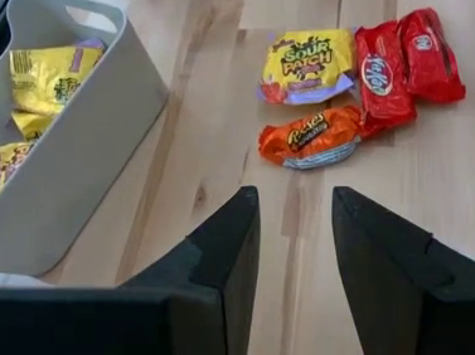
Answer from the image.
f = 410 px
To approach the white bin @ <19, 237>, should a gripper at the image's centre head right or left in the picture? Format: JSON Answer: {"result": "left"}
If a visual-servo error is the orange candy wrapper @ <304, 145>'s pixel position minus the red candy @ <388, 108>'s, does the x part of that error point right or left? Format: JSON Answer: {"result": "left"}
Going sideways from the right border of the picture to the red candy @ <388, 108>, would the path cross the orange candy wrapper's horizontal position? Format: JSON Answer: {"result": "no"}
